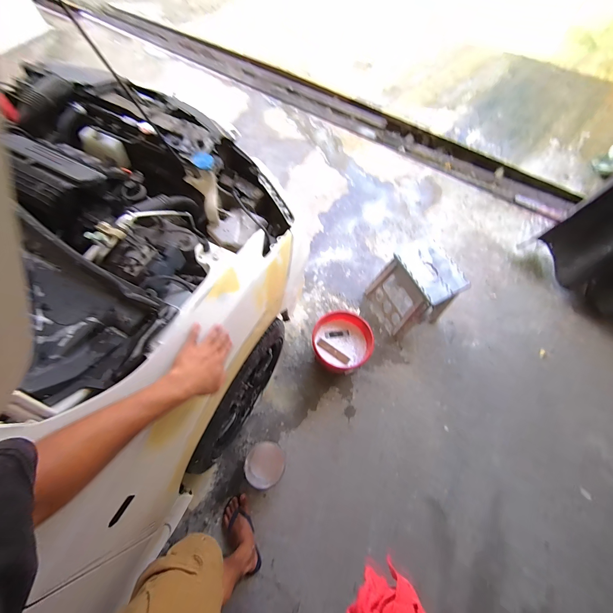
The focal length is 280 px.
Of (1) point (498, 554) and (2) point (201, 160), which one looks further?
(1) point (498, 554)

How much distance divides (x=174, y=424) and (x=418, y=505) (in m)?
1.159

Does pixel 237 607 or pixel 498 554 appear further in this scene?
pixel 498 554

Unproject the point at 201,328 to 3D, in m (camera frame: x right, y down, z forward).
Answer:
(-0.214, 0.045, 0.579)

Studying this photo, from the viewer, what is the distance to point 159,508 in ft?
2.258

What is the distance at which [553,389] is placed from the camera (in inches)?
60.11

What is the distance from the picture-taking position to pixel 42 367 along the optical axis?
1.546ft

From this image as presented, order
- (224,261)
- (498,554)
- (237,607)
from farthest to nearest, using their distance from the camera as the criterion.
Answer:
(498,554), (237,607), (224,261)

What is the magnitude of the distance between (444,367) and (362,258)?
766 mm

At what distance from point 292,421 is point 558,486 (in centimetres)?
123.0

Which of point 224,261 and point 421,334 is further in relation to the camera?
point 421,334

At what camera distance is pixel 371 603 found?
421 millimetres

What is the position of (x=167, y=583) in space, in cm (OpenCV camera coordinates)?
(-27.6, 54.9, 56.3)

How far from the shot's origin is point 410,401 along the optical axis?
1387 millimetres

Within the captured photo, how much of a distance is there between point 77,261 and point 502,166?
8.646 ft

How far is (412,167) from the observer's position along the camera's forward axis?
2056 mm

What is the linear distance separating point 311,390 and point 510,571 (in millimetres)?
1062

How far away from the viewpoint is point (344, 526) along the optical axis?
3.964 ft

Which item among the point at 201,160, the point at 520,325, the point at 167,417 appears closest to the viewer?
the point at 167,417

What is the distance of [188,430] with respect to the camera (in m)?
0.637

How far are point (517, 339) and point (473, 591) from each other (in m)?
1.155

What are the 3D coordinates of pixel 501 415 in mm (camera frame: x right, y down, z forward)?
(987, 552, 1431)

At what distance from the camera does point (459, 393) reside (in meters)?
1.449
